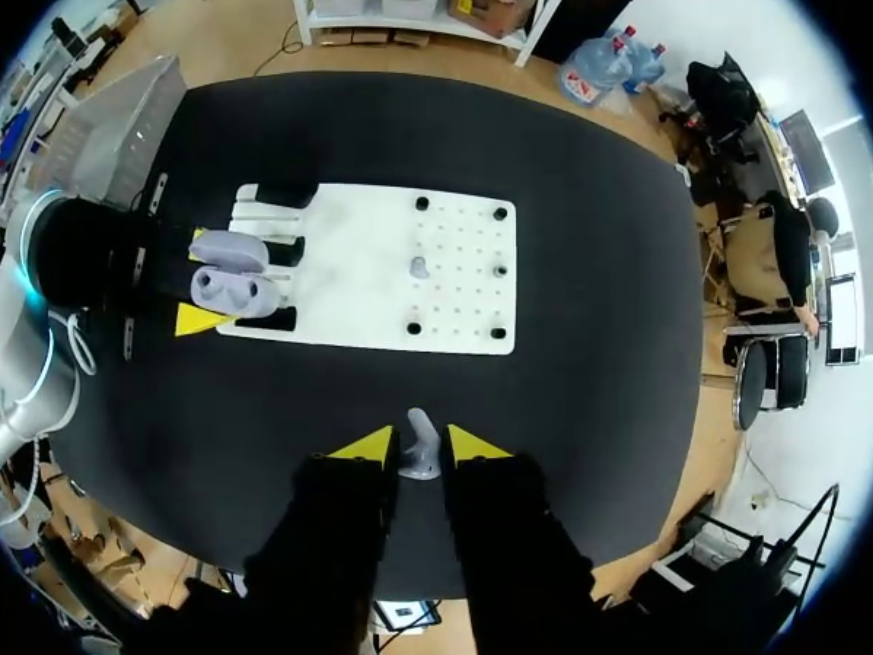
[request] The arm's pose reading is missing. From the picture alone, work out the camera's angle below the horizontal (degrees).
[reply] ~81 deg
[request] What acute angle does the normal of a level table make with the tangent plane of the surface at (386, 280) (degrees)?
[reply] ~89 deg
